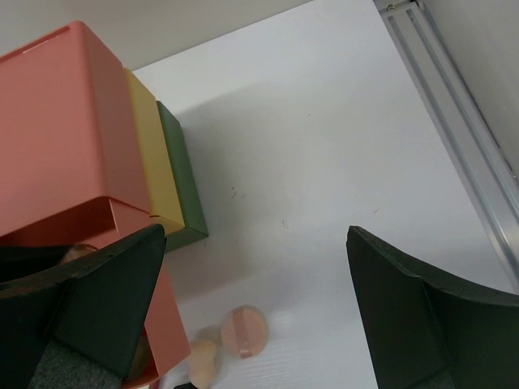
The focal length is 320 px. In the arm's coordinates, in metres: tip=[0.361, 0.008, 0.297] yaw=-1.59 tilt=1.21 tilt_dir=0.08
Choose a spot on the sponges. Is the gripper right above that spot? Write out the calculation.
Sponges: at (243, 330)
Spot straight below the gripper: (319, 276)
Error right in the picture ~ -0.097 m
Error up in the picture ~ -0.066 m
Picture right, in the arm's axes = (cos(yaw), sin(yaw)) = (cos(-1.59), sin(-1.59)) = (-0.019, -1.000)
Picture up, in the arm's axes = (-sin(yaw), cos(yaw)) = (1.000, -0.019)
Move = error right * picture right + error up * picture up = -0.097 * (-0.019, -1.000) + (-0.066) * (1.000, -0.019) = (-0.064, 0.098) m
New position = tip + move = (0.361, 0.008) + (-0.064, 0.098) = (0.297, 0.106) m
Distance to move = sqrt((-0.064)**2 + 0.098**2) = 0.117 m
Lined up (within 0.02 m)? 0.117 >= 0.02, so no
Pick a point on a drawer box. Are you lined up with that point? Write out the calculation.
Drawer box: at (65, 138)
Spot straight below the gripper: (319, 276)
Error right in the picture ~ -0.194 m
Error up in the picture ~ 0.104 m
Picture right, in the arm's axes = (cos(yaw), sin(yaw)) = (cos(-1.59), sin(-1.59)) = (-0.019, -1.000)
Picture up, in the arm's axes = (-sin(yaw), cos(yaw)) = (1.000, -0.019)
Move = error right * picture right + error up * picture up = -0.194 * (-0.019, -1.000) + 0.104 * (1.000, -0.019) = (0.108, 0.192) m
New position = tip + move = (0.361, 0.008) + (0.108, 0.192) = (0.469, 0.200) m
Distance to move = sqrt(0.108**2 + 0.192**2) = 0.220 m
Lined up (within 0.02 m)? 0.220 >= 0.02, so no
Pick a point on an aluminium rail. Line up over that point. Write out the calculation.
Aluminium rail: at (454, 121)
Spot straight below the gripper: (319, 276)
Error right in the picture ~ 0.195 m
Error up in the picture ~ 0.205 m
Picture right, in the arm's axes = (cos(yaw), sin(yaw)) = (cos(-1.59), sin(-1.59)) = (-0.019, -1.000)
Picture up, in the arm's axes = (-sin(yaw), cos(yaw)) = (1.000, -0.019)
Move = error right * picture right + error up * picture up = 0.195 * (-0.019, -1.000) + 0.205 * (1.000, -0.019) = (0.201, -0.199) m
New position = tip + move = (0.361, 0.008) + (0.201, -0.199) = (0.562, -0.191) m
Distance to move = sqrt(0.201**2 + (-0.199)**2) = 0.283 m
Already lined up (within 0.02 m)? 0.283 >= 0.02, so no
